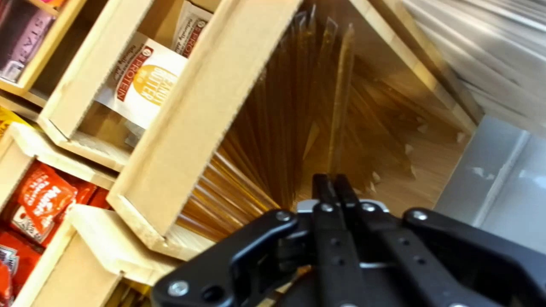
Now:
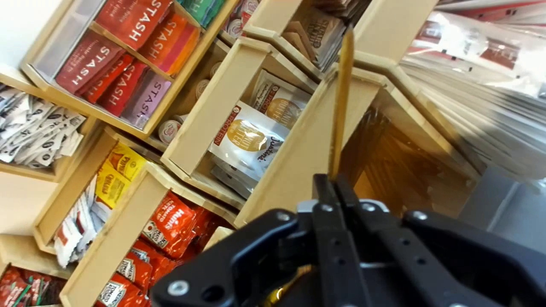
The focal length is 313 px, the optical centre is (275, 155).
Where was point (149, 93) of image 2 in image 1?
[29, 34]
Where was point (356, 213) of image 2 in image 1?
on the gripper
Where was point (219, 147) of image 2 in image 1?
[125, 103]
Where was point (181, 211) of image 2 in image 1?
[56, 189]
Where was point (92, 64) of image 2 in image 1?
out of view
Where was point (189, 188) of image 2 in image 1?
[68, 156]
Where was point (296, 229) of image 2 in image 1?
on the gripper
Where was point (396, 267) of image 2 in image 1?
on the gripper
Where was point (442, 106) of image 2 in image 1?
[419, 10]
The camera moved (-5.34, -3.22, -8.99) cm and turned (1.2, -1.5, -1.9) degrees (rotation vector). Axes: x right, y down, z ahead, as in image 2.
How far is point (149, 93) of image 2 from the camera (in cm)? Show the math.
Match in image 1: (29, 34)
Lens distortion: small
With the camera's turn undone = (29, 34) rotated by (-1.2, 1.5, 1.9) degrees = (48, 36)
Shift in x = 48 − 149 = -101 px
Pixels from centre = 48 − 275 = -227 px
Depth = (focal length × move right − pixels from centre × move ahead) ÷ shift = (313 × (-5.34) − (-227) × (-8.99)) ÷ (-101) = (-1671.42 − 2040.73) ÷ (-101) = -3712.15 ÷ (-101) = 36.8 cm
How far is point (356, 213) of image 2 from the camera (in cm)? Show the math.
Match in image 1: it moves with the camera, so can't triangulate
Estimated depth ≈ 12.5 cm
